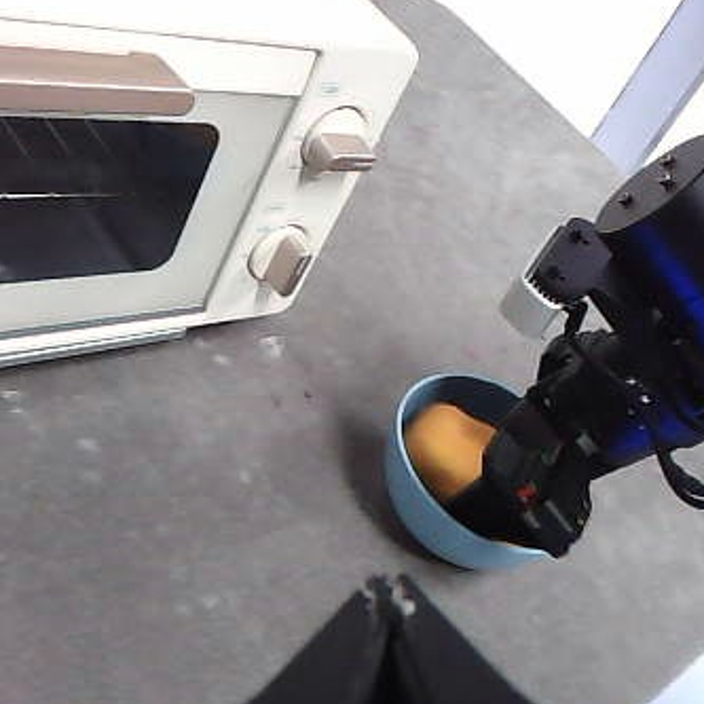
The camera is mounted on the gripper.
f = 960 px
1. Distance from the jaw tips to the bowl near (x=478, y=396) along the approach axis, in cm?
About 42.8 centimeters along the axis.
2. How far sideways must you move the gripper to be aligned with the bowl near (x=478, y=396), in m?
It comes to 0.052 meters right.
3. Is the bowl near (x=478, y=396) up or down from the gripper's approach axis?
Shift down.
